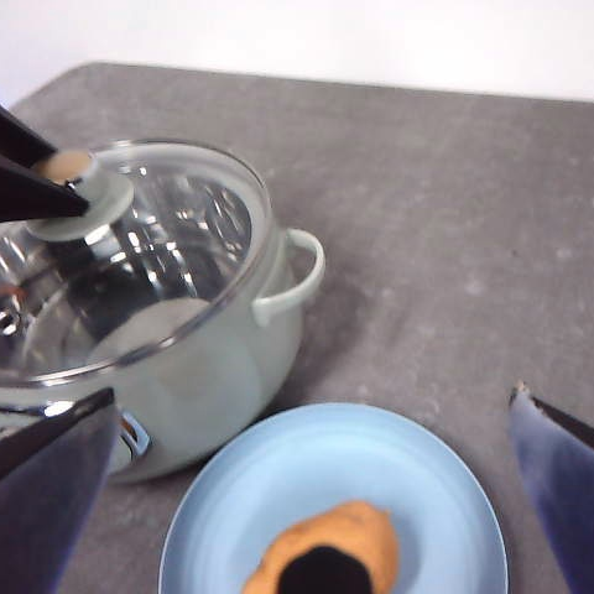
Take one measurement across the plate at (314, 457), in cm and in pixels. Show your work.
Real size ≈ 18.9 cm
Opposite edges: (185, 498), (486, 498)
Apparent size = 486 − 185 = 301 px
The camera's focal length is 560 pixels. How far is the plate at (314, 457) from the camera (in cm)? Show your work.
Distance from the camera = focal length × real size ÷ apparent size = 560 × 18.9 ÷ 301 = 35.2 cm
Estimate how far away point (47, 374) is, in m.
0.303
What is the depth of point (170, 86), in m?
0.862
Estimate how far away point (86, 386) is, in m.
0.304
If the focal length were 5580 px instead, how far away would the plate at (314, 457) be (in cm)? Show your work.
Distance from the camera = focal length × real size ÷ apparent size = 5580 × 18.9 ÷ 301 = 350.4 cm
